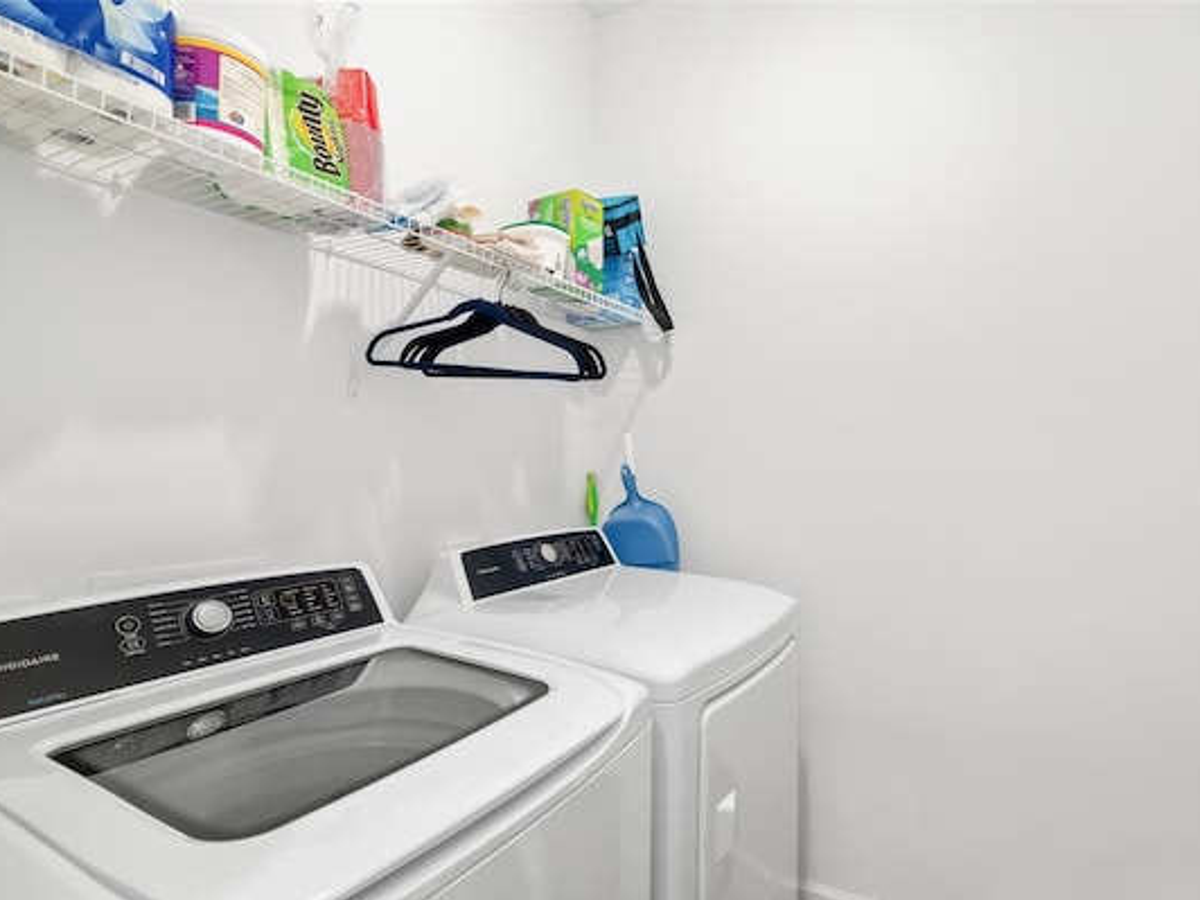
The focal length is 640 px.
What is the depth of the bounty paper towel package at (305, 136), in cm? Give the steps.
Opposite edges: (272, 70), (348, 189)
True size ≈ 23.8 cm
Size in the image = √((348 − 272)² + (189 − 70)²) = 141 px
Depth = focal length × true size ÷ size in the image = 640 × 23.8 ÷ 141 = 108.0 cm
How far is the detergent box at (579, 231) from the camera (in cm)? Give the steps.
Opposite edges: (534, 199), (600, 290)
True size ≈ 31.3 cm
Size in the image = √((600 − 534)² + (290 − 199)²) = 112 px
Depth = focal length × true size ÷ size in the image = 640 × 31.3 ÷ 112 = 178.9 cm
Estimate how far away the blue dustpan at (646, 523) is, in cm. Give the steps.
Opposite edges: (622, 464), (677, 570)
True size ≈ 37.7 cm
Size in the image = √((677 − 622)² + (570 − 464)²) = 119 px
Depth = focal length × true size ÷ size in the image = 640 × 37.7 ÷ 119 = 202.8 cm
